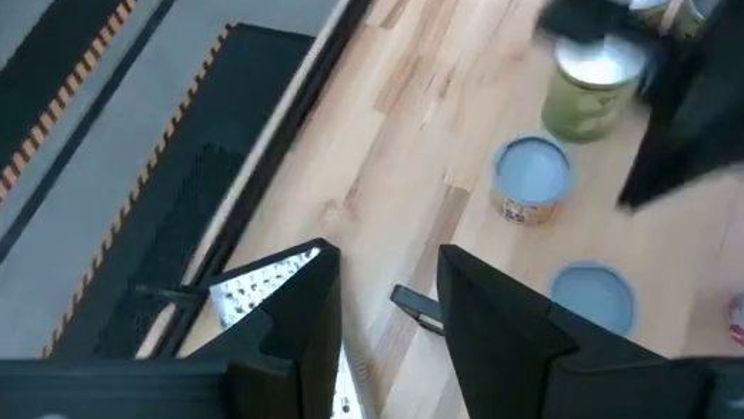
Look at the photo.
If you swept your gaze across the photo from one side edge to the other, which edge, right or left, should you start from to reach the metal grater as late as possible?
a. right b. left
a. right

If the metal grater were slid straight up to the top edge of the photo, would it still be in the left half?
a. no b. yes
b. yes

